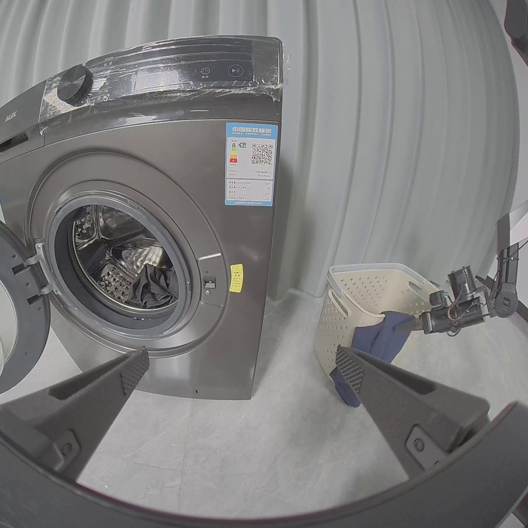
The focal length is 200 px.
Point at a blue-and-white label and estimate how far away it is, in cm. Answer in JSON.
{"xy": [252, 163], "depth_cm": 24.6}
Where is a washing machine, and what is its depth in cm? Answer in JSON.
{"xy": [178, 149], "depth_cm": 23.7}
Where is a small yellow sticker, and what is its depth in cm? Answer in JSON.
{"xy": [236, 278], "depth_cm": 32.3}
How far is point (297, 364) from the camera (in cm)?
65.9
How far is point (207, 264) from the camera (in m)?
0.321
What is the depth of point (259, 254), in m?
0.304
